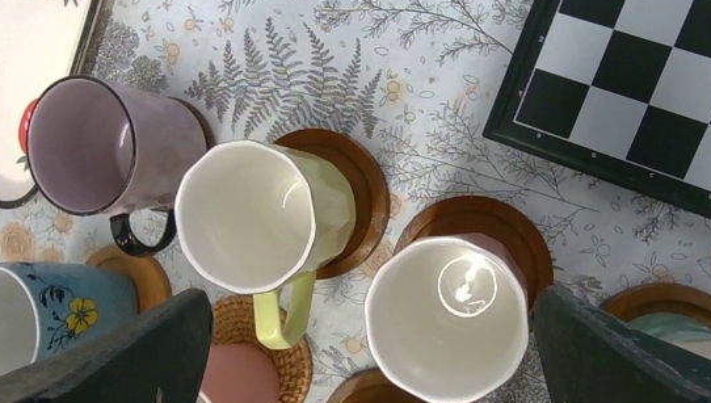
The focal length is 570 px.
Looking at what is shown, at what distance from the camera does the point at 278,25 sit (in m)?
0.43

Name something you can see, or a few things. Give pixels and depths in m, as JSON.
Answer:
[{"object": "purple cup", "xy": [97, 145], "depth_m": 0.437}, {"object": "pink-handled cup", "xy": [447, 318], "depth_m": 0.344}, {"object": "cream cup", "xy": [255, 217], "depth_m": 0.363}]

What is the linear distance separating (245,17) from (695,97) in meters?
0.31

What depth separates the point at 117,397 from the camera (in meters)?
0.10

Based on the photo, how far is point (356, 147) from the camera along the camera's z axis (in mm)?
403

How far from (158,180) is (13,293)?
4.96 inches

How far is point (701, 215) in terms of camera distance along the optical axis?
34.8 cm

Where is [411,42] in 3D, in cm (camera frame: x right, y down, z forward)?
(3.9, -11.1, 40.1)

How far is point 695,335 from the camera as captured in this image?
0.28 m

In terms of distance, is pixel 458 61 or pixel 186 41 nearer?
pixel 458 61

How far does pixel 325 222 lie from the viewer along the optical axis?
1.023ft

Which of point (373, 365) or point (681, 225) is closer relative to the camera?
point (681, 225)

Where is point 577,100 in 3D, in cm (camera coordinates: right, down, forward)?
(13.8, -6.3, 35.0)

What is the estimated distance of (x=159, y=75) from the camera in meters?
0.46

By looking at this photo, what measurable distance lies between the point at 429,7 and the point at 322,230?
7.43 inches

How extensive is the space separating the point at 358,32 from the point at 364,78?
33mm

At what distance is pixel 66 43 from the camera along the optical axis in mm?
481

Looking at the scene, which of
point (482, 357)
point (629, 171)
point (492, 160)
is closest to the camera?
point (482, 357)
